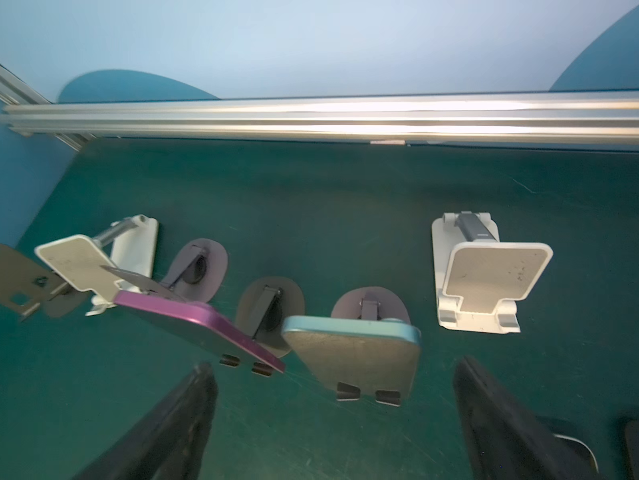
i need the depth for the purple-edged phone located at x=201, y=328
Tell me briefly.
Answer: I'd estimate 15.8 centimeters.
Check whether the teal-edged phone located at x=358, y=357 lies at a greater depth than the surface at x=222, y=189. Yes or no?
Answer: no
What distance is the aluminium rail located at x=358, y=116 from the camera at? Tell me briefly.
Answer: Estimated at 27.9 centimeters.
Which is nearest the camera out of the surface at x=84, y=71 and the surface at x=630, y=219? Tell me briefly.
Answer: The nearer one is the surface at x=630, y=219.
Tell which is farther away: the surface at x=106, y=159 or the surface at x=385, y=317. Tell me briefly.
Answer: I think the surface at x=106, y=159.
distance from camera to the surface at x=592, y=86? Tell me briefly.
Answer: The camera is 24.6 centimeters from the surface at x=592, y=86.
